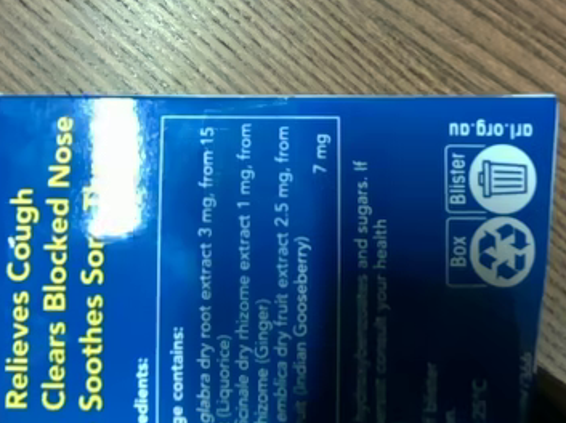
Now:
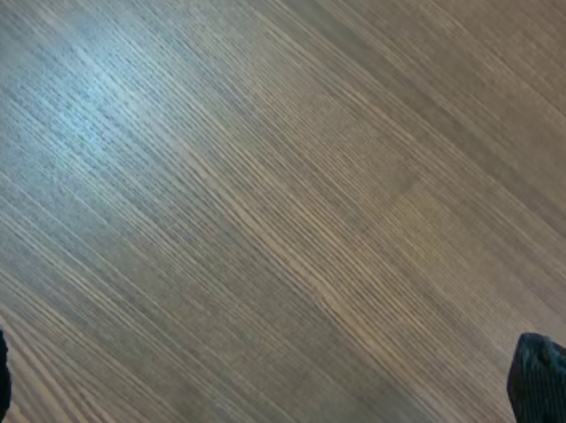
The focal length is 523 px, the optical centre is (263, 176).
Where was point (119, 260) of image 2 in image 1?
out of view
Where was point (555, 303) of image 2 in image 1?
out of view
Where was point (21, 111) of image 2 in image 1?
out of view
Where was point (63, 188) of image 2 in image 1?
out of view
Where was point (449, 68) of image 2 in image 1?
out of view
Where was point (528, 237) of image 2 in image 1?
out of view
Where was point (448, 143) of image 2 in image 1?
out of view
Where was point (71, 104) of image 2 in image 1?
out of view
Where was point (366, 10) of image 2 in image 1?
out of view
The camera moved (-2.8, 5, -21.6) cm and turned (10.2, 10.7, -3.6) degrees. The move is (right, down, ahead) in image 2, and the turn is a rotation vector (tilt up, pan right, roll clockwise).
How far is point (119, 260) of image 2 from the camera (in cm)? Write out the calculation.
Same point in image 1: out of view, so can't triangulate
Depth ≈ 28.8 cm
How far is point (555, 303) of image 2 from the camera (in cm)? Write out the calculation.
Same point in image 1: out of view, so can't triangulate
Depth ≈ 32.3 cm
